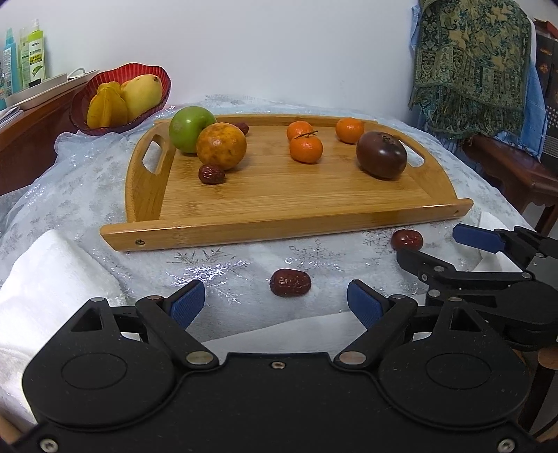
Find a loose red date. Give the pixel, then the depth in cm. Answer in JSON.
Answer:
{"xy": [290, 282], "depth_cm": 17.2}

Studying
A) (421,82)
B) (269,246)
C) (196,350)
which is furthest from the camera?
(421,82)

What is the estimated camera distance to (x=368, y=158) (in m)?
0.282

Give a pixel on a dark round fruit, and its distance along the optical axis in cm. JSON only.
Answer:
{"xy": [381, 154], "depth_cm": 27.2}

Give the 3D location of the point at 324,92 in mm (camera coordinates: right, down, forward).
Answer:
(135, -364, 678)

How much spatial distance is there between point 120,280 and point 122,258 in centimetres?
2.2

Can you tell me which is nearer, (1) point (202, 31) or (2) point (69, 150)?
(2) point (69, 150)

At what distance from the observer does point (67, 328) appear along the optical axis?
0.062 m

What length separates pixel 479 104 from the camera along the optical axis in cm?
58.6

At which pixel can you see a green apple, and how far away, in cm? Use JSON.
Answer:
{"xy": [190, 129], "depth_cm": 26.8}

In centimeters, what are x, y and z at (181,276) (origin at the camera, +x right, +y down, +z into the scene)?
(-7.0, 4.2, 17.7)

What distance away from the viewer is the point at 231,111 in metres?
0.446

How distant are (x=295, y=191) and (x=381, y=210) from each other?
0.283 ft

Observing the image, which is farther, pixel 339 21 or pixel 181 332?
pixel 339 21

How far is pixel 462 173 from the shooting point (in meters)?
0.371

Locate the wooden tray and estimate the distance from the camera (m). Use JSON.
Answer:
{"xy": [279, 230], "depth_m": 0.204}

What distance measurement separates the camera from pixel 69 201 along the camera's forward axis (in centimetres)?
23.4

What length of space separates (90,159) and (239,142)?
9.62 inches

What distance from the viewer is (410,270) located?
0.582 ft

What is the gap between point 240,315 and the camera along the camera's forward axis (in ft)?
0.530

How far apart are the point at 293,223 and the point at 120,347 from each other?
0.159 meters

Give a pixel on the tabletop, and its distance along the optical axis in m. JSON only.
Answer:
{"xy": [87, 181], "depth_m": 0.263}

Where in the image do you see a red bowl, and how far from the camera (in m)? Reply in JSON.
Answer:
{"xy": [78, 115], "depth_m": 0.360}
